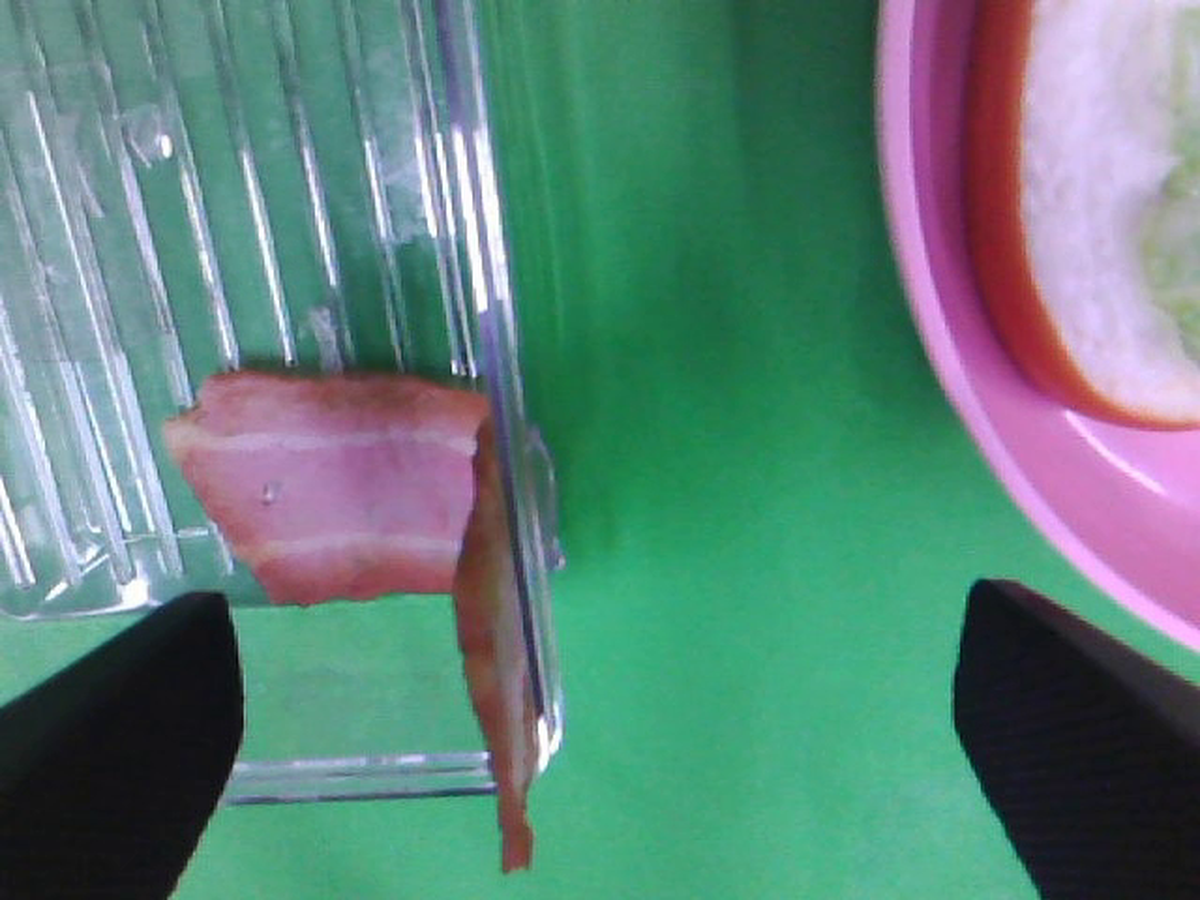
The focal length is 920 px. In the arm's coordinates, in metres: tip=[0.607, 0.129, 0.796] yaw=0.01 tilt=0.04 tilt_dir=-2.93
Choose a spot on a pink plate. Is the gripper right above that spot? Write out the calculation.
Pink plate: pixel (1110, 492)
Spot straight below the gripper: (602, 455)
Error right in the image ≈ 0.086 m
Error up in the image ≈ 0.004 m
Image right, in the arm's axes = (cos(yaw), sin(yaw)) = (cos(0.01), sin(0.01)) = (1.000, 0.010)
Image up, in the arm's axes = (-sin(yaw), cos(yaw)) = (-0.010, 1.000)
Move = error right * image right + error up * image up = 0.086 * (1.000, 0.010) + 0.004 * (-0.010, 1.000) = (0.086, 0.005) m
New position = tip + move = (0.607, 0.129) + (0.086, 0.005) = (0.693, 0.134) m
Distance to move = sqrt(0.086^2 + 0.005^2) = 0.086 m
Lined up (within 0.02 m)? 0.086 >= 0.02, so no
